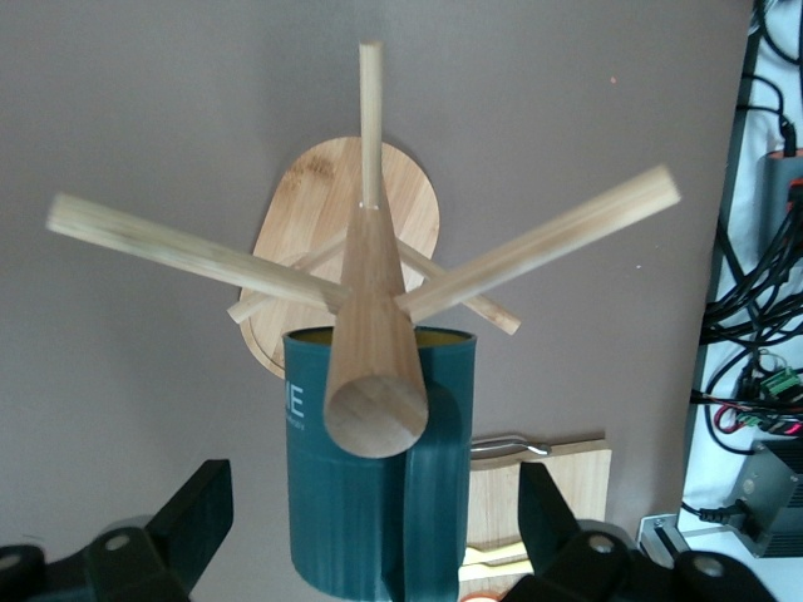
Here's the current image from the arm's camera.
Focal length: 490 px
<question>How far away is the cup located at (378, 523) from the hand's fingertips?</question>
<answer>1 cm</answer>
